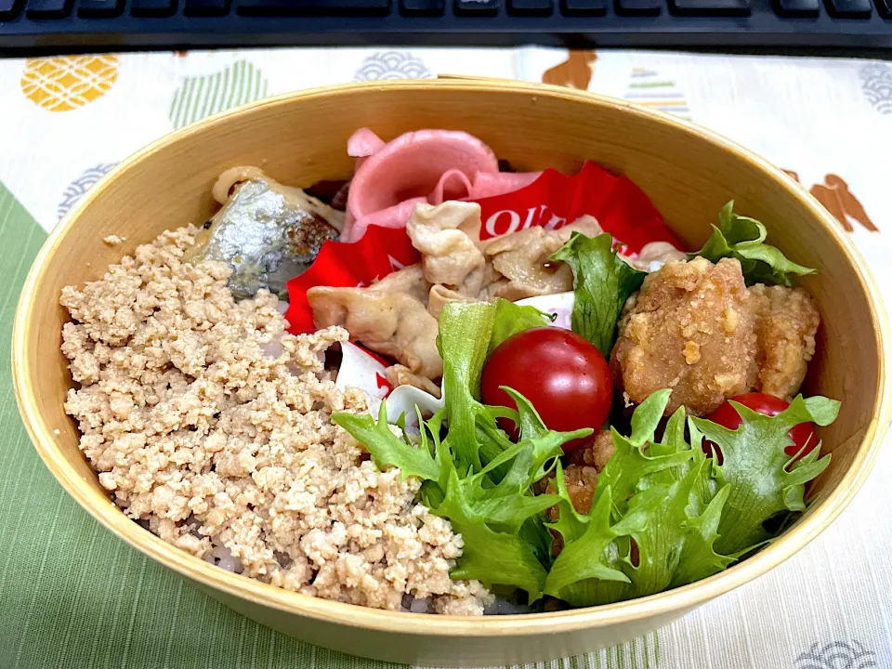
Estimate the distance between the camera and the red food wrapper near (497, 220). Reply in plain English.
Around 25.7 cm.
What distance separates the sliced pork stir-fry near (386, 318) from the red cherry tomato near (551, 380)? Reply in plain English.
I get 4.8 cm.
Between pixel (0, 443) and the red cherry tomato near (551, 380), which is further from where the shot was taken? Reply in plain English.
Pixel (0, 443) is further.
Along the viewing direction, how far away is the sliced pork stir-fry near (386, 318)? Reply in plain English.
It's 23.4 cm away.
From where this photo was taken, how far away is the minced chicken soboro near (242, 439)? Reply in plain English.
20.1 cm, roughly.
How far does the camera sit from pixel (609, 334)? Reply in plain English.
The depth is 23.1 cm.
Judge whether pixel (98, 122) lies more than 70 cm away from the camera. (yes/no)
no
Need depth of pixel (688, 98) from the camera. Reply in plain English.
Depth: 31.0 cm.
